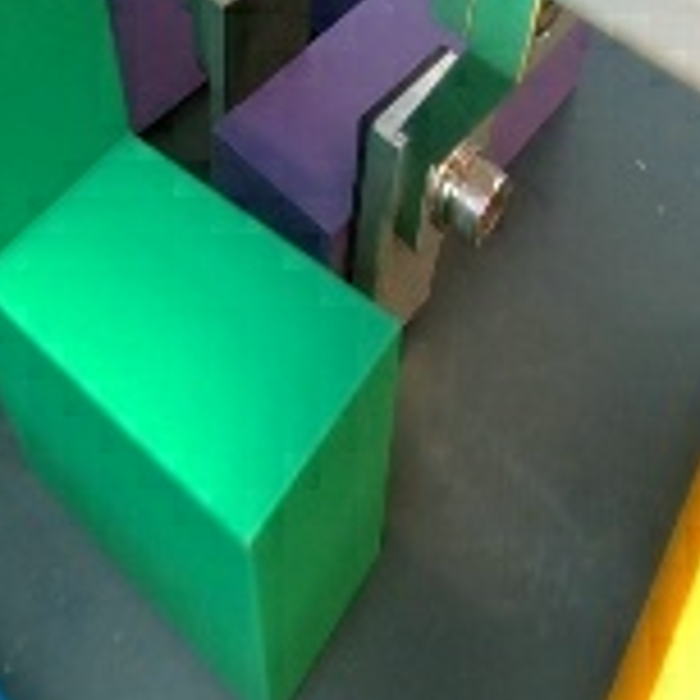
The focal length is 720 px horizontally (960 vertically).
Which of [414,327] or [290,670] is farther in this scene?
[414,327]

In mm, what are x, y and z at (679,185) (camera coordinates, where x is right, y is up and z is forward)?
(76, 29, 177)

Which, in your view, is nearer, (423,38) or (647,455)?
(647,455)

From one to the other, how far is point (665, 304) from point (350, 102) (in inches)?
2.88

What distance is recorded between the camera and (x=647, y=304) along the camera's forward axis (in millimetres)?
157

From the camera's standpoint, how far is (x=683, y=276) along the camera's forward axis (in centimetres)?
16.2

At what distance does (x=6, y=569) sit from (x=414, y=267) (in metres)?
0.087

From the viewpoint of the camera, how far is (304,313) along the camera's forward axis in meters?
0.091

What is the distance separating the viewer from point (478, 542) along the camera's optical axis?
128mm

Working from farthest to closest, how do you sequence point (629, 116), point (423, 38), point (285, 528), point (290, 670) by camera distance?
point (629, 116) > point (423, 38) > point (290, 670) > point (285, 528)

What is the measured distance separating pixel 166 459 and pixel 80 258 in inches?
1.14

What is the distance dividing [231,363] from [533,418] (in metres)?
0.074

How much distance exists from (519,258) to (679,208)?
0.040 metres

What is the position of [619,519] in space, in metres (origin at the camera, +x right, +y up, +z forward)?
(0.047, -0.023, 0.131)

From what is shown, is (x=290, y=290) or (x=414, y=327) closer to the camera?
(x=290, y=290)

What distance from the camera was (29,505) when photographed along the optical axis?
0.126m

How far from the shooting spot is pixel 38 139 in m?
0.094

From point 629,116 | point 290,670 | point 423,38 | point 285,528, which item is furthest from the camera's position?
point 629,116

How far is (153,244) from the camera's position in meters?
0.096

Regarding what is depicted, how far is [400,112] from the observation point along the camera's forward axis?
0.124 m

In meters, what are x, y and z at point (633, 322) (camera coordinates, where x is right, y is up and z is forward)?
(0.058, 0.004, 0.155)

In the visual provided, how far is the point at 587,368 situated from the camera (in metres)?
0.148
